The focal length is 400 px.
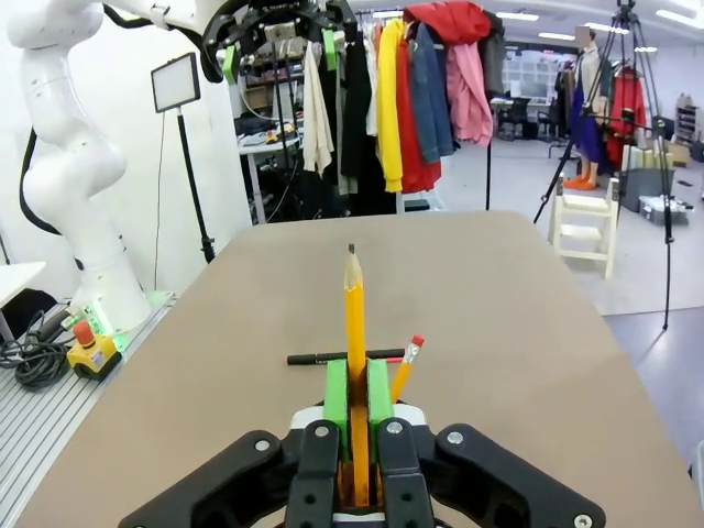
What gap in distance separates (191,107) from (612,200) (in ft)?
7.93

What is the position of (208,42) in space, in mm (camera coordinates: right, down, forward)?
(-141, -228, 329)

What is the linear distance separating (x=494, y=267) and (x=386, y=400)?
1.596 feet

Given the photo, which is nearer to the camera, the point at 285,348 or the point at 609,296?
the point at 285,348

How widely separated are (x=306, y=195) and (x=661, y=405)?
107.19 inches

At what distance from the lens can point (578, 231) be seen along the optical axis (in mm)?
2434

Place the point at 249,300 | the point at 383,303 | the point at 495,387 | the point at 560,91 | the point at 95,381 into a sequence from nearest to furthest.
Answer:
the point at 495,387
the point at 383,303
the point at 249,300
the point at 95,381
the point at 560,91

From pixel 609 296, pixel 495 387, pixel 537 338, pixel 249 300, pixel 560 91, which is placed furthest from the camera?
pixel 560 91

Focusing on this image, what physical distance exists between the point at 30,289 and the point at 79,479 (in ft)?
4.19

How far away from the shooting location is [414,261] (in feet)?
2.04

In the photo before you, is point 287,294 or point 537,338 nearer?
point 537,338

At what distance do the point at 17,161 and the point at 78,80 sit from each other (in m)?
0.40

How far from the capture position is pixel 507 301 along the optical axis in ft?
1.61

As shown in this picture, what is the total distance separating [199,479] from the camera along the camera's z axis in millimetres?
97

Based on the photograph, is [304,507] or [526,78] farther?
[526,78]

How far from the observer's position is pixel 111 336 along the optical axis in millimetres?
720

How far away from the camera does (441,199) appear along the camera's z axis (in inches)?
144.30

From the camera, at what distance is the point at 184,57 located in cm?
81.5

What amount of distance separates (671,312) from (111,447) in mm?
2579

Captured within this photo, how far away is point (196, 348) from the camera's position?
472 mm

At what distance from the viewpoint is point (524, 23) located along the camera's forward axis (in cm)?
466.2

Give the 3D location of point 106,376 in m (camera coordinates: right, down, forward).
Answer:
(-0.461, 0.192, 0.634)

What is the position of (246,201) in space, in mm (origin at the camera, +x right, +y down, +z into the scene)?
(-569, -390, 2087)
